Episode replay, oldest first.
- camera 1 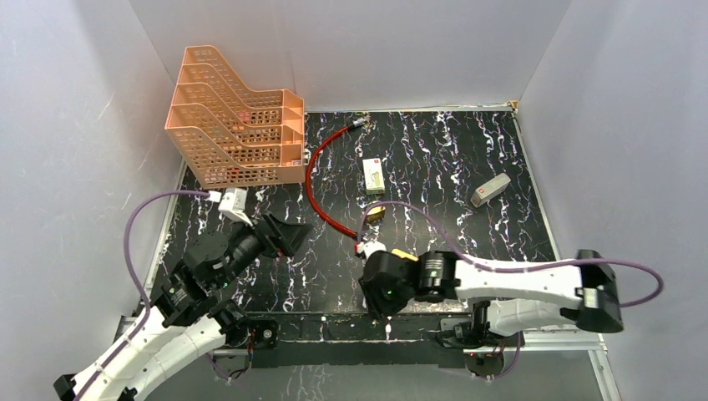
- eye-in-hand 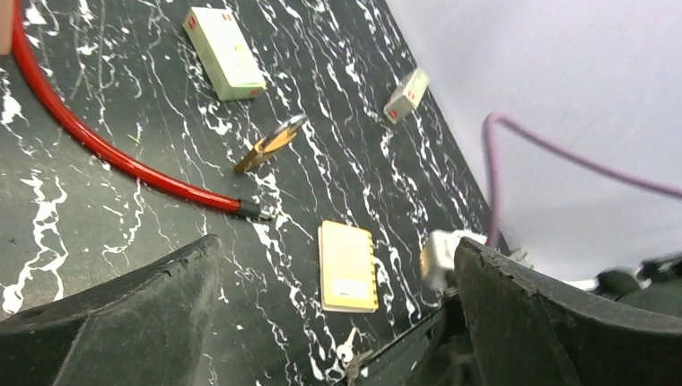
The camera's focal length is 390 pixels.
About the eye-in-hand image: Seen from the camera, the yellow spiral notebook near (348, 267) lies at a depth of nineteen inches.
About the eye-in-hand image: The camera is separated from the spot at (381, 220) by twenty-three inches.
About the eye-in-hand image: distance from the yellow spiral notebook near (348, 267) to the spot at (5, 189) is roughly thirteen inches
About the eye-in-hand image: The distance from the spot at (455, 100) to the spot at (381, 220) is sixteen inches.
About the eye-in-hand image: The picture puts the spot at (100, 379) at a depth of three inches.
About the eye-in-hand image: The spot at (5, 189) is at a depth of twelve inches.
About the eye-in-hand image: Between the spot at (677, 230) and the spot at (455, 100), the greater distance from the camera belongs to the spot at (455, 100).
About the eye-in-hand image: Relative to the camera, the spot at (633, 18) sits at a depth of twenty-four inches.
